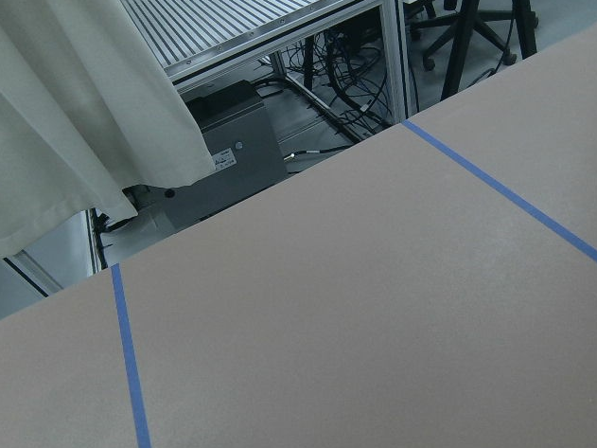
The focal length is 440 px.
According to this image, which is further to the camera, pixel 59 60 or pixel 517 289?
pixel 59 60

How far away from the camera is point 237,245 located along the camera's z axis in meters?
0.491

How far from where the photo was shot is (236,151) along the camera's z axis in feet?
4.648

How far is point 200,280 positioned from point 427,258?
0.768ft

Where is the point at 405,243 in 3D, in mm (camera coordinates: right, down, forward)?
(105, 20, 433)

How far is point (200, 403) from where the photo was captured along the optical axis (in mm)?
371

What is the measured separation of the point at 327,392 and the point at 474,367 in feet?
0.375

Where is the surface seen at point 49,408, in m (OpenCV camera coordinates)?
(-0.230, 0.171, 0.405)

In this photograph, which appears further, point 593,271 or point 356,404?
point 593,271

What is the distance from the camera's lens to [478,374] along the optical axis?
33.0cm

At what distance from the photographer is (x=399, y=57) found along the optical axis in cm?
120.6

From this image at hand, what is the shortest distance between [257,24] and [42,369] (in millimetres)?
867

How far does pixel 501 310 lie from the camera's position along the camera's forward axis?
360mm

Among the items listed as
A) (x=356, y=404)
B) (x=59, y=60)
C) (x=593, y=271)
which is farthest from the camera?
(x=59, y=60)

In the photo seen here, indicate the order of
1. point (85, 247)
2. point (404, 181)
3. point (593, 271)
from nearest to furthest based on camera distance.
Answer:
point (593, 271) → point (404, 181) → point (85, 247)

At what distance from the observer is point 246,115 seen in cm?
135.5

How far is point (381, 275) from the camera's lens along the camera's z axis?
1.359ft

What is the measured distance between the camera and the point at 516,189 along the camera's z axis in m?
0.443

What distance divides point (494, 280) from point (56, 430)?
407 mm

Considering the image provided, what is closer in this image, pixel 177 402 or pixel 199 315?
pixel 177 402

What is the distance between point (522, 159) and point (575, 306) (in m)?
0.184

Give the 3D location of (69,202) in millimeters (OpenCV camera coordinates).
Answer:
(-565, -54, 1084)

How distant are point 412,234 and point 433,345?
122mm
